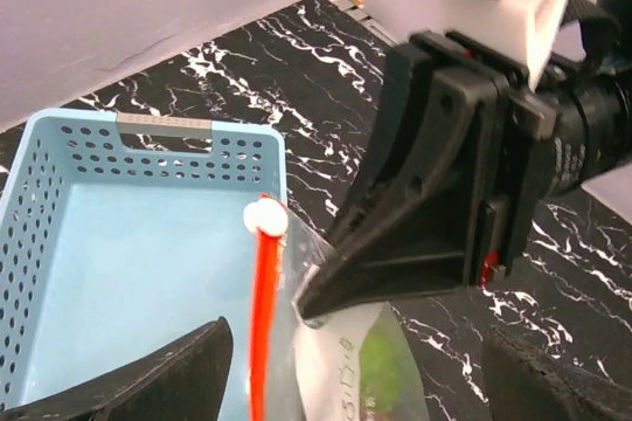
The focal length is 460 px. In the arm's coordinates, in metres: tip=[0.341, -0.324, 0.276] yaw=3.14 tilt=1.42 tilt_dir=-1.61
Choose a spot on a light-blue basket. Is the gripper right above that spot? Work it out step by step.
Light-blue basket: at (124, 247)
Where the gripper would land: (320, 390)
Error right in the image ≈ -0.160 m
Error up in the image ≈ 0.180 m
Image right, in the arm's axes = (cos(yaw), sin(yaw)) = (cos(3.14), sin(3.14)) = (-1.000, 0.002)
Image up, in the arm's axes = (-sin(yaw), cos(yaw)) = (-0.002, -1.000)
Move = error right × image right + error up × image up = -0.160 × (-1.000, 0.002) + 0.180 × (-0.002, -1.000) = (0.160, -0.180) m
Goal = tip + move = (0.341, -0.324) + (0.160, -0.180) = (0.501, -0.504) m
Distance to move = √(0.160² + (-0.180)²) = 0.241 m
Lined up (within 0.02 m)? 0.241 ≥ 0.02, so no
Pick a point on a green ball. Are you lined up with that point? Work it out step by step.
Green ball: at (375, 346)
Where the gripper would land: (320, 390)
Error right in the image ≈ 0.029 m
Error up in the image ≈ 0.030 m
Image right, in the arm's axes = (cos(yaw), sin(yaw)) = (cos(3.14), sin(3.14)) = (-1.000, 0.002)
Image up, in the arm's axes = (-sin(yaw), cos(yaw)) = (-0.002, -1.000)
Move = error right × image right + error up × image up = 0.029 × (-1.000, 0.002) + 0.030 × (-0.002, -1.000) = (-0.029, -0.030) m
Goal = tip + move = (0.341, -0.324) + (-0.029, -0.030) = (0.312, -0.354) m
Distance to move = √((-0.029)² + (-0.030)²) = 0.042 m
Lined up (within 0.02 m)? 0.042 ≥ 0.02, so no
